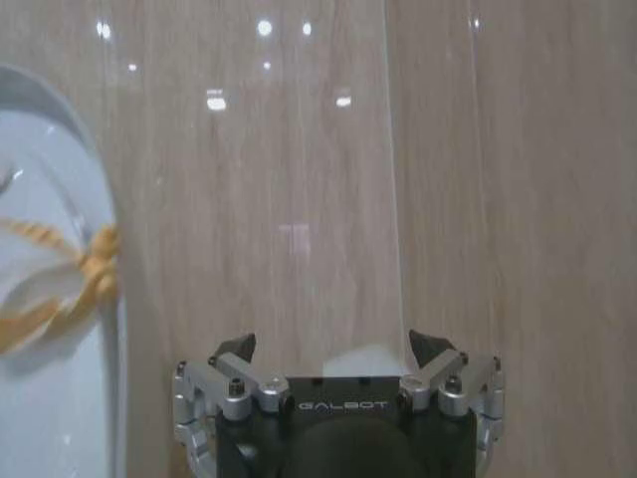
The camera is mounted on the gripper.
Pixel (311, 30) is less than 30 cm from camera, true? Return a boolean.
Answer: false
Report the depth value at pixel (327, 166). (Unit: centimeters)
Answer: approx. 61.3 cm
Depth to pixel (206, 104), please. (Unit: centimeters)
Answer: approx. 60.2 cm
How far away from the viewer does pixel (297, 46) sit? (Unit: centimeters)
Answer: approx. 61.9 cm
Estimate the distance between the camera and pixel (304, 75). (Unit: centimeters)
Answer: approx. 61.7 cm
How far does the camera sit from pixel (310, 80)? (Unit: centimeters)
Answer: approx. 61.7 cm
Pixel (304, 75) and pixel (206, 104): distance? (Unit: centimeters)
Answer: approx. 18.7 cm
